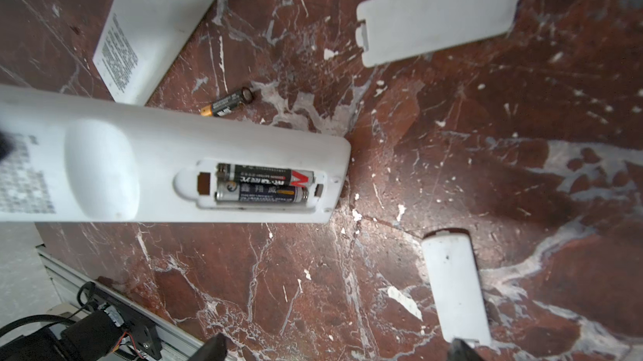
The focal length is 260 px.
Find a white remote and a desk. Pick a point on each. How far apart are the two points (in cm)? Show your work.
White remote: at (162, 159), depth ~ 10.6 cm
Desk: at (573, 168), depth ~ 10.9 cm
Gap in the image plane ~ 16.9 cm
Depth gap = 10.9 - 10.6 = 0.3 cm
Total distance = sqrt(gap in the image plane**2 + depth gap**2) = sqrt(16.9**2 + 0.3**2) = 16.9 cm
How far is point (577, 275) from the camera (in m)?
0.121
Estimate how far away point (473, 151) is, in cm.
12.4
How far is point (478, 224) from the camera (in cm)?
13.4
